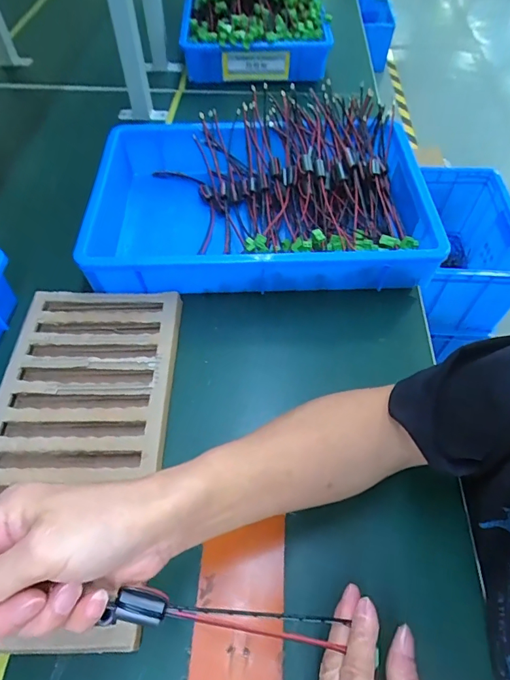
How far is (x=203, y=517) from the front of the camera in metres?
0.281

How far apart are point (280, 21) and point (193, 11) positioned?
19.9cm

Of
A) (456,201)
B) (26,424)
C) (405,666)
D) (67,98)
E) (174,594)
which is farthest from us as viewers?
(456,201)

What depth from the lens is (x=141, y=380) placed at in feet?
1.532

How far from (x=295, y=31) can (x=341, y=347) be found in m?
0.543

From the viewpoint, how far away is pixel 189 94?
0.763 meters

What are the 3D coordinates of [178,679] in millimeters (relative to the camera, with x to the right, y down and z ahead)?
(-60, 265, 339)

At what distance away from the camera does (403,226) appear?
0.573 metres

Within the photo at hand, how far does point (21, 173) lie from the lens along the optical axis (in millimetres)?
751

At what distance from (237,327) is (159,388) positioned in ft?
0.419

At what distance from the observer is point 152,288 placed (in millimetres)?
533

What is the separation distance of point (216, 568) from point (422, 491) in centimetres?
19.9

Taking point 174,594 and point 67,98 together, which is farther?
point 67,98

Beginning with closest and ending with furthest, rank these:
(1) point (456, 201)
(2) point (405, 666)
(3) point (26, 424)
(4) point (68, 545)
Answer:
(4) point (68, 545) < (2) point (405, 666) < (3) point (26, 424) < (1) point (456, 201)

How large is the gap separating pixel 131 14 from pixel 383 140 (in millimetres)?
398

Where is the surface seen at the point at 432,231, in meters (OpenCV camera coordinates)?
(0.213, -0.130, 0.521)

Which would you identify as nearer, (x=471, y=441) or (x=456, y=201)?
(x=471, y=441)

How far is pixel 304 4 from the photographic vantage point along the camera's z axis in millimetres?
693

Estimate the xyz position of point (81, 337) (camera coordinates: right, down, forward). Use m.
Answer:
(-0.198, -0.003, 0.496)

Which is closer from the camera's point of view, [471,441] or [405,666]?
[405,666]

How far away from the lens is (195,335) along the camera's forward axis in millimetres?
520

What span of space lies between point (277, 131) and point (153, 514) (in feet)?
1.750

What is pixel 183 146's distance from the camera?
63.1cm
